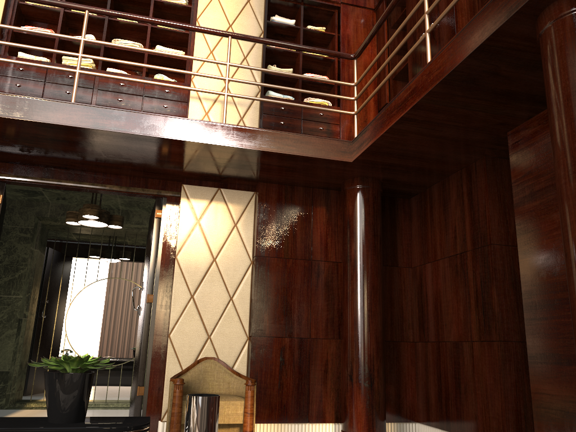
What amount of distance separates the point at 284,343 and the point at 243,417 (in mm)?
710

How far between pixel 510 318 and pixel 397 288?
1.12 meters

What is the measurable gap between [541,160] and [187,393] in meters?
2.63

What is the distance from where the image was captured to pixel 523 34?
209 centimetres

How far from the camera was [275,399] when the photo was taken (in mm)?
3663

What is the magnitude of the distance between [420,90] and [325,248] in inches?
67.4

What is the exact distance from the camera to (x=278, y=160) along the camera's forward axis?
3581 mm

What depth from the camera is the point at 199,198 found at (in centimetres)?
398

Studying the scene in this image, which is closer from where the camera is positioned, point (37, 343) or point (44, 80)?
point (44, 80)

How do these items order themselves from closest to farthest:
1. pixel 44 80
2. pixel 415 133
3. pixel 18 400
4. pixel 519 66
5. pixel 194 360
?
pixel 519 66
pixel 415 133
pixel 194 360
pixel 44 80
pixel 18 400

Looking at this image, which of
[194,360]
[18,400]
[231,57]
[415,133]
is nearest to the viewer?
[415,133]

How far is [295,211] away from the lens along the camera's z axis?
4065 mm

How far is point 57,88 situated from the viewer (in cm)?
396

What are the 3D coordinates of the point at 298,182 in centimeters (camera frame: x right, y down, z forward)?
(8, -27, 404)

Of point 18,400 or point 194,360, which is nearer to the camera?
point 194,360

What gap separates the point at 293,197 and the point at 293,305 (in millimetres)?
875

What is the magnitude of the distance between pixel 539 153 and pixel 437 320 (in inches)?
67.4

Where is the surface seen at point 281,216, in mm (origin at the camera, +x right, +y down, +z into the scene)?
(-52, 7, 4023)

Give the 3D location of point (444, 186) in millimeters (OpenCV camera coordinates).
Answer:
(1201, -227, 3837)

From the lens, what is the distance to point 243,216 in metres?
4.03

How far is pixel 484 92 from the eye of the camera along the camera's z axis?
2569mm

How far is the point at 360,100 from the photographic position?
15.3 ft

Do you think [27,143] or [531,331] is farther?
[27,143]
